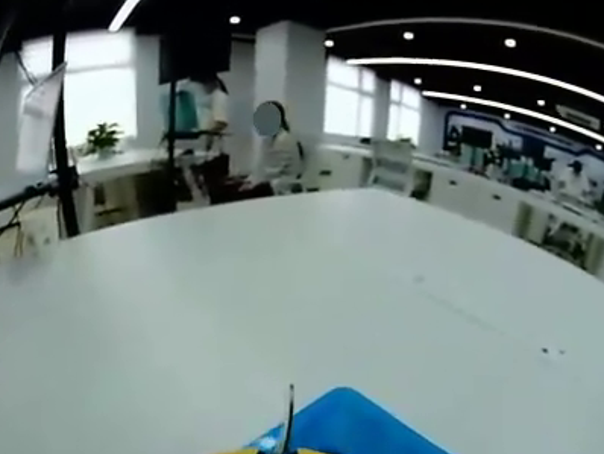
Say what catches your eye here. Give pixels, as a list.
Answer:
- tweezers (286, 430)

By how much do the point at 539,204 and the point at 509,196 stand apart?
34.5cm

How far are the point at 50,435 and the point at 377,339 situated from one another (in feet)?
0.956

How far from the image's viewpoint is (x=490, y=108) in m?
4.880

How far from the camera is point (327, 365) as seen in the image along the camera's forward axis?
0.249m

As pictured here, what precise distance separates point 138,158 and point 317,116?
294.4 cm

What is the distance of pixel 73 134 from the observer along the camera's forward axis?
127.67 inches

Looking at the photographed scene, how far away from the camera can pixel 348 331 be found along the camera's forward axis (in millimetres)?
297

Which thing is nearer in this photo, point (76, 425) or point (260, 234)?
point (76, 425)

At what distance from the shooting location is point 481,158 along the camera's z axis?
465.6 cm

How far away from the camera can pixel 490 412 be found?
0.652 ft

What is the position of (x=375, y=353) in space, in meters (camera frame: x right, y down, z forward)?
(0.068, 0.111, 0.268)

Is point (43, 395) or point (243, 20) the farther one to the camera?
point (243, 20)

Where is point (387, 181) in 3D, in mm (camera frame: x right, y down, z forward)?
(786, -439, 2890)

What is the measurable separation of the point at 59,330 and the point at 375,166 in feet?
9.666

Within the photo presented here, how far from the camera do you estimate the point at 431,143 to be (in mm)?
5924

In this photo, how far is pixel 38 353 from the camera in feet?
0.685

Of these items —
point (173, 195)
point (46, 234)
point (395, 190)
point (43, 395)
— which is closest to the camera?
point (43, 395)
